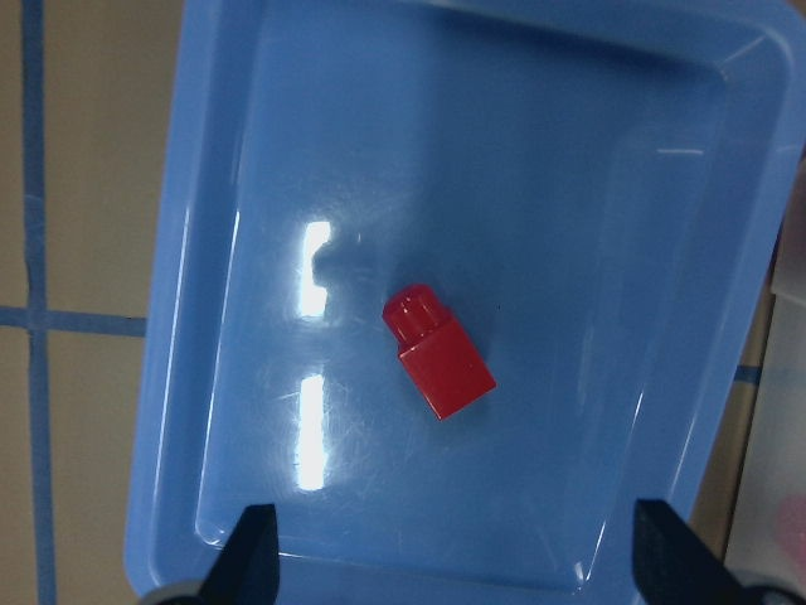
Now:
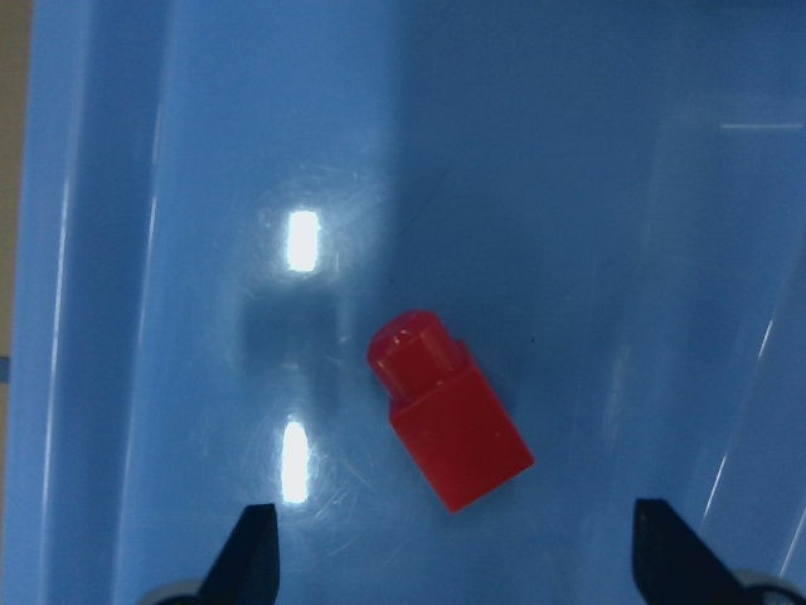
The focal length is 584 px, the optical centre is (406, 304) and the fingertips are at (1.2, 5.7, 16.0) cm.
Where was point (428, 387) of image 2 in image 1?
[423, 335]
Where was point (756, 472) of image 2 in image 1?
[663, 401]
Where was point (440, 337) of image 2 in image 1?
[431, 301]
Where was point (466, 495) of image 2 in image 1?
[450, 408]
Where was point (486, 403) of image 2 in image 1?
[463, 345]
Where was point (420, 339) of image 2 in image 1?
[418, 302]
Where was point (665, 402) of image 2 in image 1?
[597, 353]
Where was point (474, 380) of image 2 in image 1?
[454, 329]
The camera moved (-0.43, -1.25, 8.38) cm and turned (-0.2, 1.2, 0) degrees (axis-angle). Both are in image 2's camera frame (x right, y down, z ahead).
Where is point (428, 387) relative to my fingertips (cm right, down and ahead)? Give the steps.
Match in image 1: (423, 335)
Lens distortion: small
With the camera's turn undone = (423, 335) rotated by (0.2, -1.2, 0) degrees = (411, 333)
Shift in y = 333 − 387 = -54 px
Pixels from centre = 333 − 304 = 29 px
Depth = (focal length × move down − pixels from centre × move ahead) / shift = (584 × (-1.25) − 29 × 8.38) / (-54) = (-730 − 243.02) / (-54) = -973.02 / (-54) = 18.0 cm
Right of the camera = (x − centre x) × depth / focal length = (428 − 406) × 18.0 / 584 = 0.7 cm
Down from the camera = (y − centre y) × depth / focal length = (387 − 304) × 18.0 / 584 = 2.6 cm
From the fingertips = (right, down, depth) − fingertips = (0.7, 2.6, 18.0) − (1.2, 5.7, 16.0) = (-0.5, -3.1, 2.0) cm
Between the fingers? no
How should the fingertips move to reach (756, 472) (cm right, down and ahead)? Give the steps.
Match in image 1: (663, 401)
Lens distortion: small
With the camera's turn undone = (663, 401) rotated by (0.2, -1.2, 0) degrees = (648, 398)
Shift in x = 648 − 756 = -108 px
Pixels from centre = 648 − 406 = 242 px
Depth = (focal length × move right − pixels from centre × move ahead) / shift = (584 × (-0.43) − 242 × 8.38) / (-108) = (-251.12 − 2027.96) / (-108) = -2279.08 / (-108) = 21.1 cm
Right of the camera = (x − centre x) × depth / focal length = (756 − 406) × 21.1 / 584 = 12.6 cm
Down from the camera = (y − centre y) × depth / focal length = (472 − 304) × 21.1 / 584 = 6.1 cm
From the fingertips = (right, down, depth) − fingertips = (12.6, 6.1, 21.1) − (1.2, 5.7, 16.0) = (11.4, 0.4, 5.1) cm
Between the fingers? no
